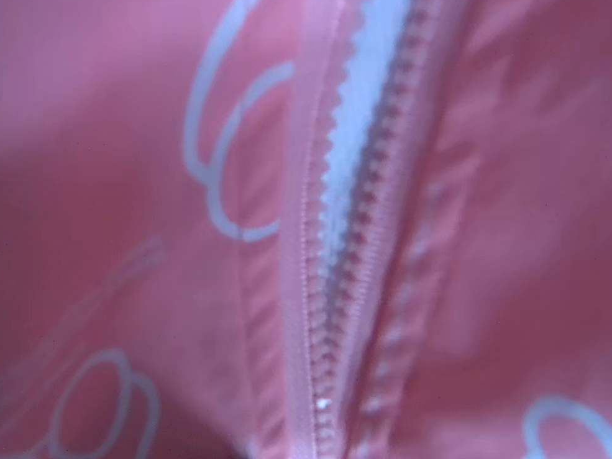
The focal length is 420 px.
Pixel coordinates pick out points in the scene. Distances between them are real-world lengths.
Measure how far the point at (550, 44) and the point at (273, 330) are from each other. Around 69 mm, point to point.
Measure how far the point at (330, 371) and the point at (529, 23) are from each other. Around 73 mm, point to point.
Measure how far the point at (222, 457) and the point at (319, 411) are from each other. Around 26 mm, point to point.
Checking: how far is the point at (319, 411) from my camera right now? I'd estimate 101 mm.
Give the depth of the point at (269, 408) relative to the camera. About 95 mm from the camera.
Is the point at (330, 371) or is the point at (529, 23) the farther one from the camera? That would be the point at (330, 371).
